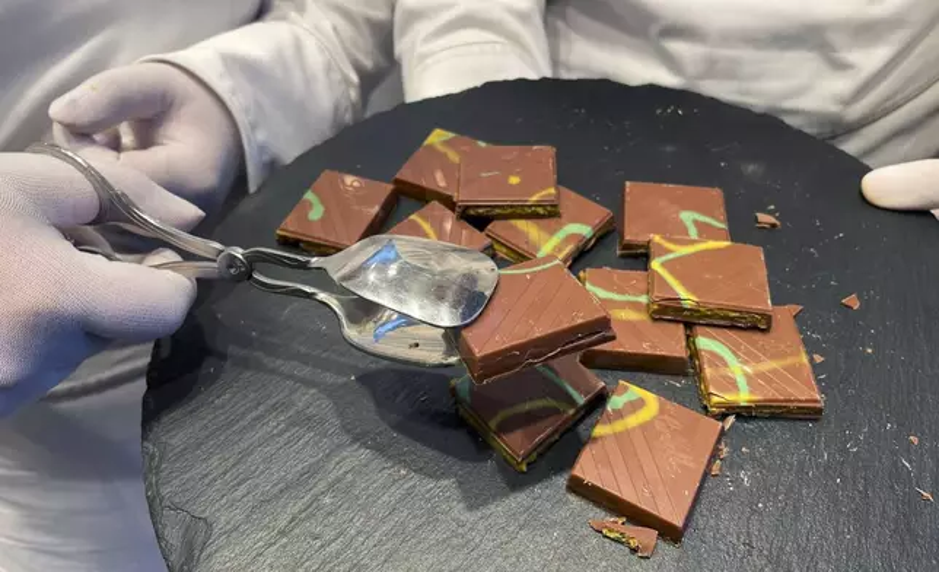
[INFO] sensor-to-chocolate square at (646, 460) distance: 42.9 cm
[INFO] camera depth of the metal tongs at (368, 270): 44.3 cm
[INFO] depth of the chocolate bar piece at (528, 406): 44.4 cm
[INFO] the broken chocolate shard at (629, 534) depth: 41.9 cm
